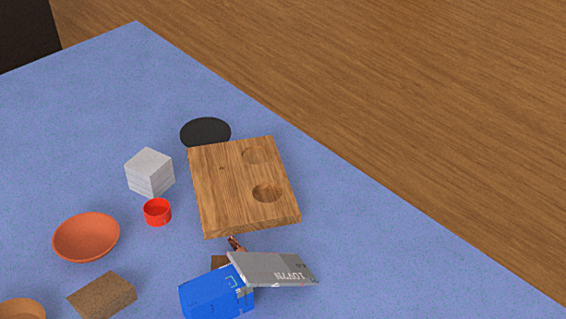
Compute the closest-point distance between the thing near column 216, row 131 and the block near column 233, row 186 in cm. 0.7
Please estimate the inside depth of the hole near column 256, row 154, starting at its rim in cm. 0.6
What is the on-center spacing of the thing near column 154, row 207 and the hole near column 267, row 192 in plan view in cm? 17.7
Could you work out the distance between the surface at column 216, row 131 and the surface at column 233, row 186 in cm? 16.7
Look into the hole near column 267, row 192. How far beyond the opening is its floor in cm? 1.4
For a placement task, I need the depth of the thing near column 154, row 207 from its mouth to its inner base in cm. 1.7
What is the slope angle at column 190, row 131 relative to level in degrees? 0
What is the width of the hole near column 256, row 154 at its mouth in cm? 5.1
